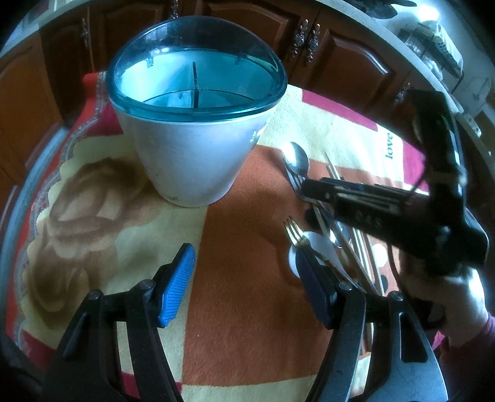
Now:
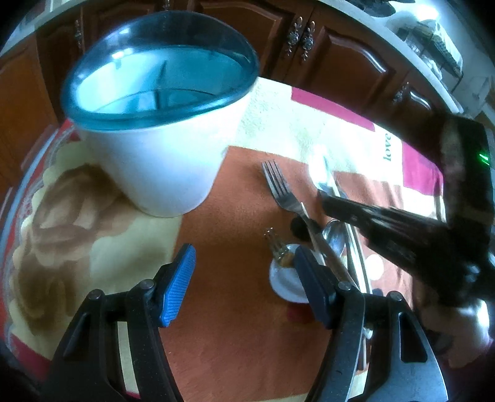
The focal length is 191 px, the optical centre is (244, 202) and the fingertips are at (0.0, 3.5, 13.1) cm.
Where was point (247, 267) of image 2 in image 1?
[268, 252]
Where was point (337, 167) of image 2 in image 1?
[343, 163]
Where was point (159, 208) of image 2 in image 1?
[186, 199]
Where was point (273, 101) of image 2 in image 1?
[286, 103]
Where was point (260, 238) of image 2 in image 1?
[280, 226]
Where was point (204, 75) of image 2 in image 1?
[232, 79]
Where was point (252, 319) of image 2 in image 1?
[274, 300]
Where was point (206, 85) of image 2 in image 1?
[233, 87]
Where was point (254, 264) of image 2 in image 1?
[273, 250]
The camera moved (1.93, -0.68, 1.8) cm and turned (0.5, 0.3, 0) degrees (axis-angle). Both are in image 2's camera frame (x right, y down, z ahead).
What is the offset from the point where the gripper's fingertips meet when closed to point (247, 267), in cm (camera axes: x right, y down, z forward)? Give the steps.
Same point in image 1: (268, 252)
Lens distortion: small
Without the rotation = (268, 252) rotated by (-0.5, -0.3, 0) degrees = (267, 254)
Disparity in x = 267 - 247 = 20 px
Pixels from centre = 267 - 244 = 23 px
Depth = (focal length · move right - pixels from centre · move ahead) / disparity = (191 · 1.93 - 23 · 1.8) / 20 = (368.63 - 41.4) / 20 = 327.23 / 20 = 16.4 cm
Right of the camera ≈ 0.3 cm
Down from the camera ≈ 5.8 cm
From the fingertips = (right, down, depth) - fingertips = (0.3, 5.8, 16.4) - (0.0, 3.5, 13.1) = (0.3, 2.3, 3.3) cm
Between the fingers? no
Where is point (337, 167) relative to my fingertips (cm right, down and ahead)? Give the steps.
Same point in image 1: (343, 163)
Lens distortion: too large to triangulate
Estimated depth ≈ 23.4 cm
Right of the camera ≈ 12.6 cm
Down from the camera ≈ -4.7 cm
From the fingertips = (right, down, depth) - fingertips = (12.6, -4.7, 23.4) - (0.0, 3.5, 13.1) = (12.6, -8.2, 10.3) cm
Between the fingers? no
